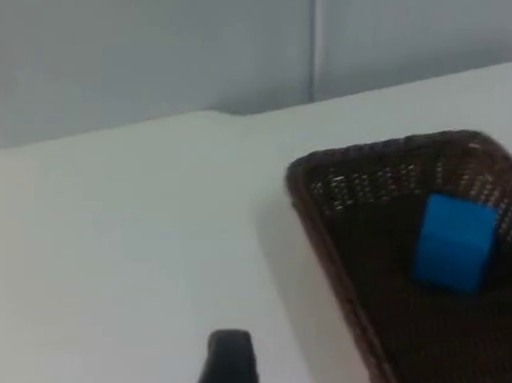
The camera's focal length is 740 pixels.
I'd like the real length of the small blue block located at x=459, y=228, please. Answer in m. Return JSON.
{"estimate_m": 0.068}

